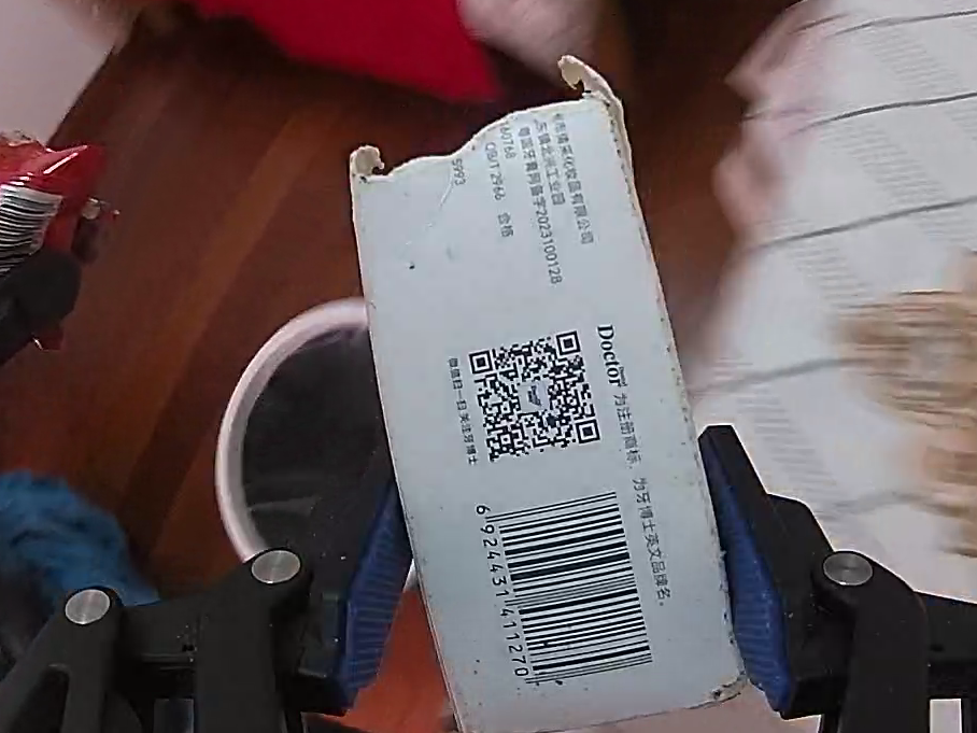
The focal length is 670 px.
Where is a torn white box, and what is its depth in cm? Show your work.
Location: (532, 391)
Opposite edges: (388, 437), (678, 371)
Span in the image = sqrt((678 - 388)^2 + (437 - 371)^2) = 297 px
Physical span: about 4.5 cm
Depth = focal length * physical span / span in the image = 670 * 4.5 / 297 = 10.2 cm
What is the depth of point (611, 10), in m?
0.709
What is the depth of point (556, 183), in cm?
10.5
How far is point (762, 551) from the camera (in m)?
0.078
